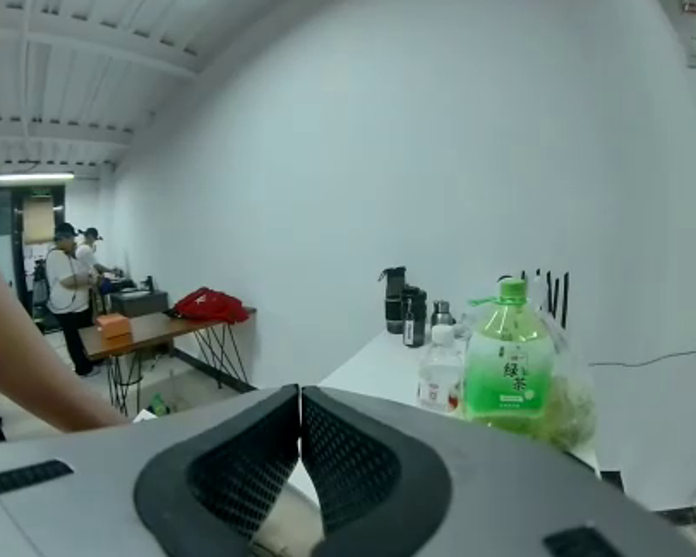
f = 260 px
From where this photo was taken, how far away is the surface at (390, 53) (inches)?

36.4 in

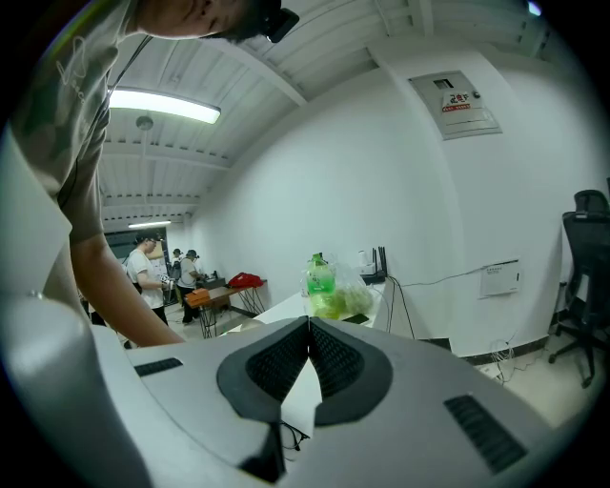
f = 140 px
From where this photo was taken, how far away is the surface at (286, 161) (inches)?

58.6 in

